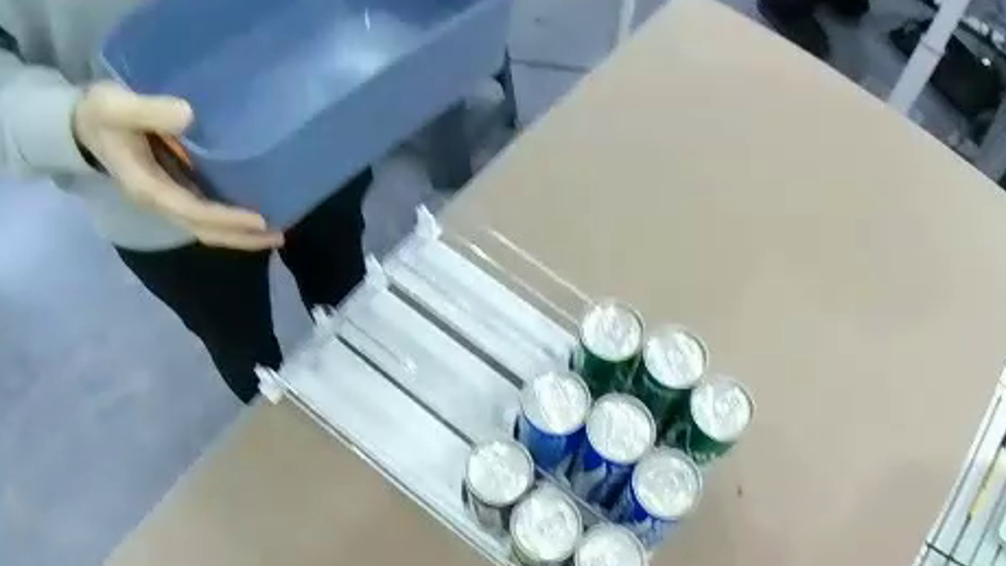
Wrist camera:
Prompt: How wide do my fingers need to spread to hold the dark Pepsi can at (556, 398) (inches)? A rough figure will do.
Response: 2 in

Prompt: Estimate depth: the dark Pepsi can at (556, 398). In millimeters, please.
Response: 582 mm

